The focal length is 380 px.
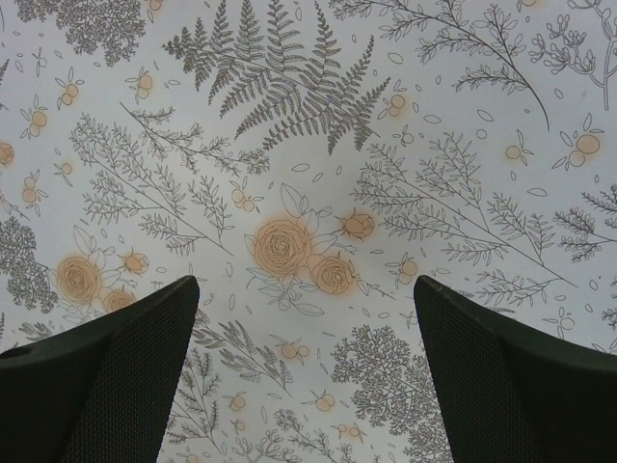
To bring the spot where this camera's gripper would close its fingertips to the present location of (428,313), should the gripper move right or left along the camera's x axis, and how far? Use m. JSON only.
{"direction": "right", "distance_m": 0.044}

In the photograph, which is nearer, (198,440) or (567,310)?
(567,310)

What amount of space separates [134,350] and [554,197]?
24.7 cm

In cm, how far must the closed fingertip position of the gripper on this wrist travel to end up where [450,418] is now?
6.7

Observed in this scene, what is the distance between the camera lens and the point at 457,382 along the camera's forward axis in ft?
0.350

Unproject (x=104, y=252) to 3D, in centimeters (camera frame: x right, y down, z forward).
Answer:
(-16.0, 1.3, 29.4)

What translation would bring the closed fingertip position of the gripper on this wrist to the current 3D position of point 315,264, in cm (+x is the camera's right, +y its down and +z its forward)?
(0.6, 0.1, 11.7)

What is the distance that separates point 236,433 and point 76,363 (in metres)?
0.260

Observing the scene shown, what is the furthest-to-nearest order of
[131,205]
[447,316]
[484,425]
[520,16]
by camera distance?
[131,205], [520,16], [447,316], [484,425]

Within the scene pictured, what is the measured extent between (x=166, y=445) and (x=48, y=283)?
165 mm

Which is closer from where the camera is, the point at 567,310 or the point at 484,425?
the point at 484,425

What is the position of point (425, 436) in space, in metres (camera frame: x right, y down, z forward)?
(0.084, 0.144, 0.270)

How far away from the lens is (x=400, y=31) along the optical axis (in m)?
0.236

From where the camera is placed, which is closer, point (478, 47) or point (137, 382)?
point (137, 382)

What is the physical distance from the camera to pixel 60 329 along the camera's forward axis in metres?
0.311

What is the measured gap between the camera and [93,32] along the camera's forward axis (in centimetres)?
27.1

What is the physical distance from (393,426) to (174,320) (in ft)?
0.702

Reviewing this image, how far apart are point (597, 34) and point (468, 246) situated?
142mm

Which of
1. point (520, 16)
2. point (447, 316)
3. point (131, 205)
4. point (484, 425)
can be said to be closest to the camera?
point (484, 425)

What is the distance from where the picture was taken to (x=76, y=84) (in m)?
0.278

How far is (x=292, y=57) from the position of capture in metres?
0.249

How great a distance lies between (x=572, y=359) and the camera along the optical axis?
0.233 ft

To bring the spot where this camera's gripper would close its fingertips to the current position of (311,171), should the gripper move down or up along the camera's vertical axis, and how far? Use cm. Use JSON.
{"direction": "up", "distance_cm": 6.3}

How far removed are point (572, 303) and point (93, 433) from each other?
0.268m

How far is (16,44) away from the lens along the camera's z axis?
0.927 feet

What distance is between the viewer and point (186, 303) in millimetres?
135

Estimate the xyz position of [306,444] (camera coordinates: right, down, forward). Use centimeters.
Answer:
(-0.2, 15.9, 28.7)
